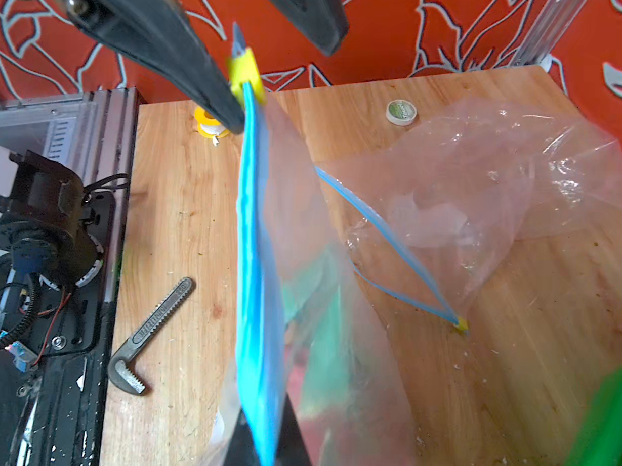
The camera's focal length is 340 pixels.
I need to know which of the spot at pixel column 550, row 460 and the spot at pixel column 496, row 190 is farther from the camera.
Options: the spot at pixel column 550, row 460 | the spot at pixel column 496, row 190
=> the spot at pixel column 496, row 190
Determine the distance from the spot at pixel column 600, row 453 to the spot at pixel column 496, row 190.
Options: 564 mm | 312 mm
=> 312 mm
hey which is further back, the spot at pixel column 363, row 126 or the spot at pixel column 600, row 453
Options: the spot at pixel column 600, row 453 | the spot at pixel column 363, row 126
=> the spot at pixel column 363, row 126
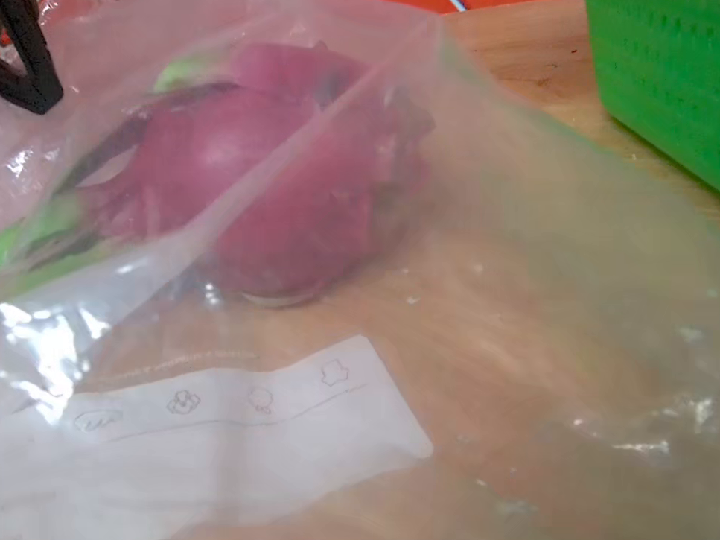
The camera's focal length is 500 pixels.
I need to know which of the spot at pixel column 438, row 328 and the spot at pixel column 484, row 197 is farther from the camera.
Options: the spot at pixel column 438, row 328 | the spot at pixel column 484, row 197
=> the spot at pixel column 484, row 197
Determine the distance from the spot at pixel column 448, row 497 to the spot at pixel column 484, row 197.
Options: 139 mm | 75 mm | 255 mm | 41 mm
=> 139 mm
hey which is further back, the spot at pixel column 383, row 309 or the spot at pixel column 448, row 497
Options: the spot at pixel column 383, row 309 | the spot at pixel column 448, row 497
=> the spot at pixel column 383, row 309
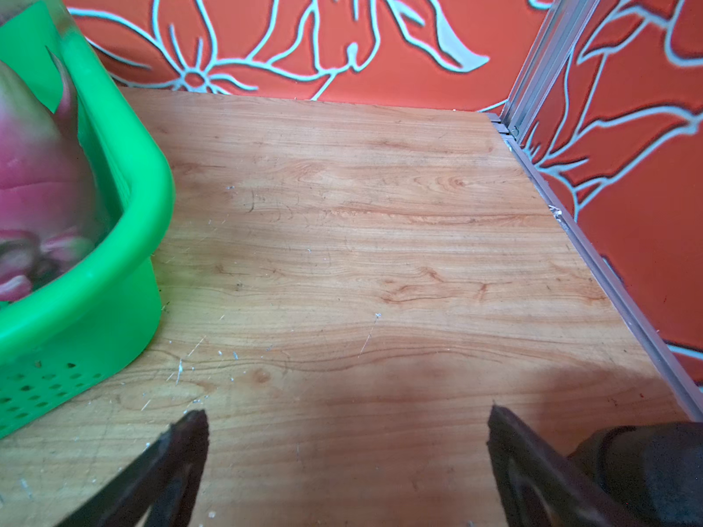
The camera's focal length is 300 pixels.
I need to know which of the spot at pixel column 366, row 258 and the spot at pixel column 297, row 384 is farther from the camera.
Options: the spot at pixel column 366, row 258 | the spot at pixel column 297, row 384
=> the spot at pixel column 366, row 258
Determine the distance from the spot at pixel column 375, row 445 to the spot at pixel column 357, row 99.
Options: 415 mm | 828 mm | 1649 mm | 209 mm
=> 415 mm
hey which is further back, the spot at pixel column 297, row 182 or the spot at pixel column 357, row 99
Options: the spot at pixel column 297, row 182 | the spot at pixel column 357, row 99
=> the spot at pixel column 357, row 99
